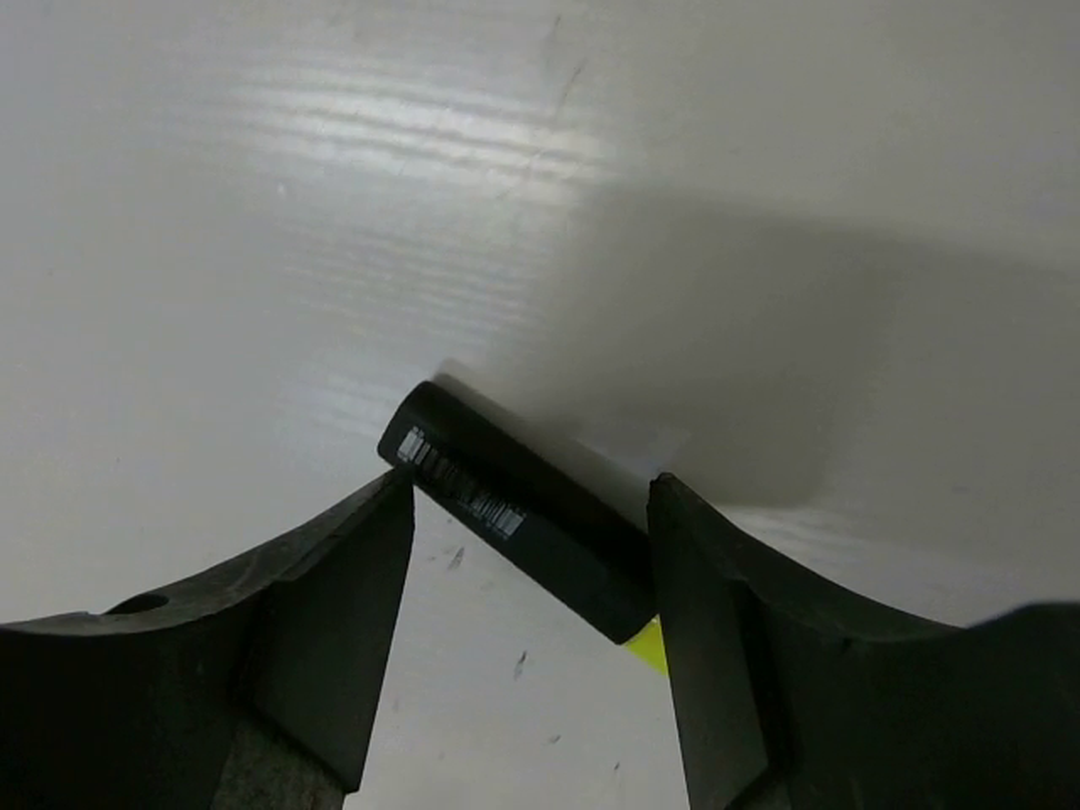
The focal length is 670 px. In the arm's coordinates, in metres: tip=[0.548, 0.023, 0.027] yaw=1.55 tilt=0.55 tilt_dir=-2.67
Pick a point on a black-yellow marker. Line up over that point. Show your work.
Black-yellow marker: at (515, 507)
Going straight down, the gripper lands at: (528, 485)
Error right in the picture ~ -0.001 m
Error up in the picture ~ -0.002 m
Picture right, in the arm's axes = (cos(yaw), sin(yaw)) = (cos(1.55), sin(1.55)) = (0.021, 1.000)
Picture up, in the arm's axes = (-sin(yaw), cos(yaw)) = (-1.000, 0.021)
Move = error right * picture right + error up * picture up = -0.001 * (0.021, 1.000) + (-0.002) * (-1.000, 0.021) = (0.002, -0.001) m
Goal = tip + move = (0.548, 0.023) + (0.002, -0.001) = (0.550, 0.022) m
Length of the move = sqrt(0.002**2 + (-0.001)**2) = 0.002 m
Lined up before moving (within 0.02 m)? 0.002 < 0.02, so yes
